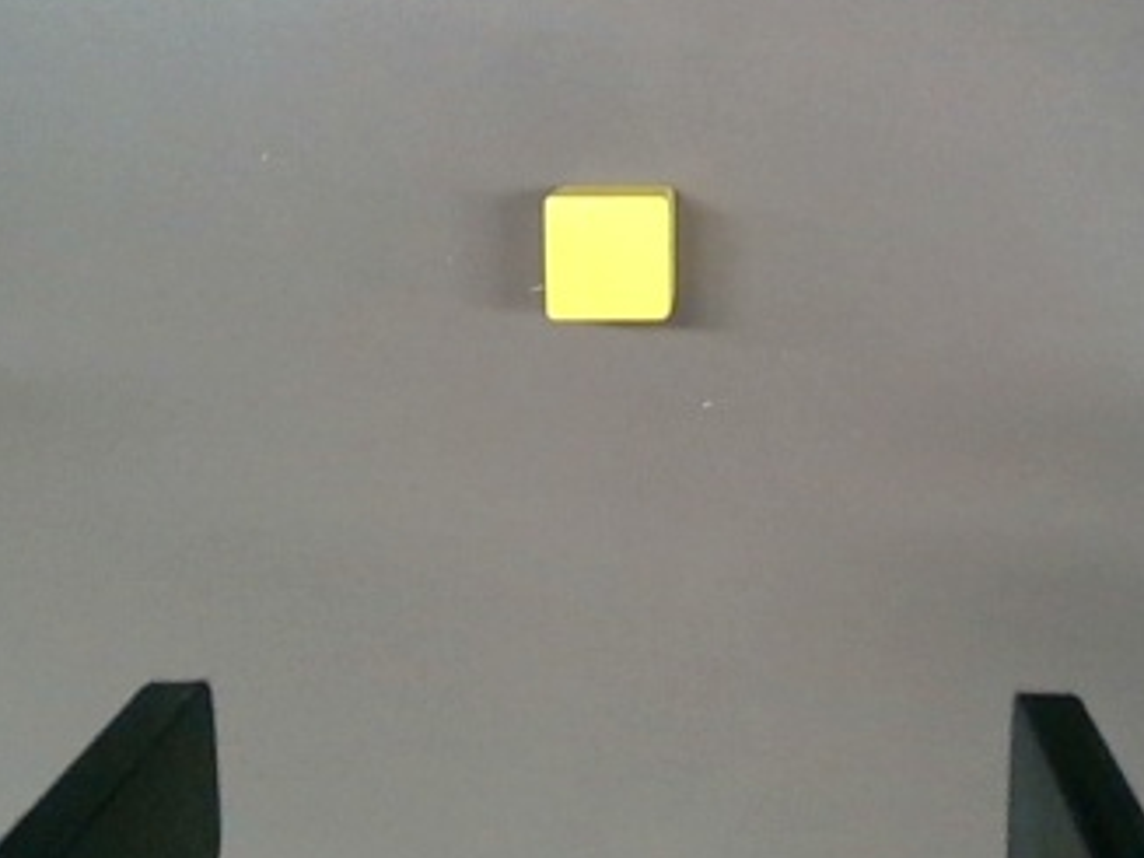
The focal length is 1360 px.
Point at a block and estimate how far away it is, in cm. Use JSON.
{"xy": [613, 257], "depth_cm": 53.6}
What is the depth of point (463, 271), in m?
0.59
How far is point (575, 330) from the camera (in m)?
0.59
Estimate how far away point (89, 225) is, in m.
0.59
